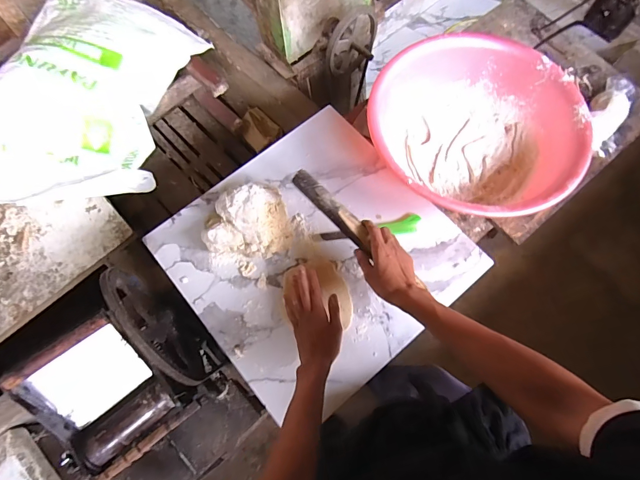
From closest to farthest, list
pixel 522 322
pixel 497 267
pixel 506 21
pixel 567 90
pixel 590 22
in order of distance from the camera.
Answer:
1. pixel 590 22
2. pixel 567 90
3. pixel 506 21
4. pixel 497 267
5. pixel 522 322

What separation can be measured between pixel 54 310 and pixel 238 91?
86.2cm

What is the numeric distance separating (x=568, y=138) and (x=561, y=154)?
4.0 cm

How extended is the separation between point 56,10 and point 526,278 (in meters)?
2.029

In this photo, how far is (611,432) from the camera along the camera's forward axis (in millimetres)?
292

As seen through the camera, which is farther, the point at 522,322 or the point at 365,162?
the point at 522,322

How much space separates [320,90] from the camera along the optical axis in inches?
45.95

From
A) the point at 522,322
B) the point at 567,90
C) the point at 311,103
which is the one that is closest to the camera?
the point at 567,90

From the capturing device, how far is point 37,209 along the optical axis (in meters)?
1.007

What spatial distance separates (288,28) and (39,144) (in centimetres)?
69.3

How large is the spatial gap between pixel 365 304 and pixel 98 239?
735 millimetres

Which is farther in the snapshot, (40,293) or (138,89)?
(138,89)

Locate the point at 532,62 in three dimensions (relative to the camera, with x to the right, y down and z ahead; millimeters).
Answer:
(442, -366, 735)

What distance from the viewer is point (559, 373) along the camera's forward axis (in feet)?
1.185

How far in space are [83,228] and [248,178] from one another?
1.715 feet

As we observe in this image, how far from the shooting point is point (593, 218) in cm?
160.6

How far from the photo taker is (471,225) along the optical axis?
2.404 ft

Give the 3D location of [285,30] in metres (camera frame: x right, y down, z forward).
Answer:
(-0.089, -0.559, 0.996)

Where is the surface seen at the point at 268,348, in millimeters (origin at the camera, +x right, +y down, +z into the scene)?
(-92, 197, 649)

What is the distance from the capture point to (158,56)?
1026 millimetres

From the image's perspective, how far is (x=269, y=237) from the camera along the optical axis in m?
0.694

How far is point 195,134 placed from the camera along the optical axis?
1.285 m

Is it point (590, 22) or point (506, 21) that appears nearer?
point (590, 22)
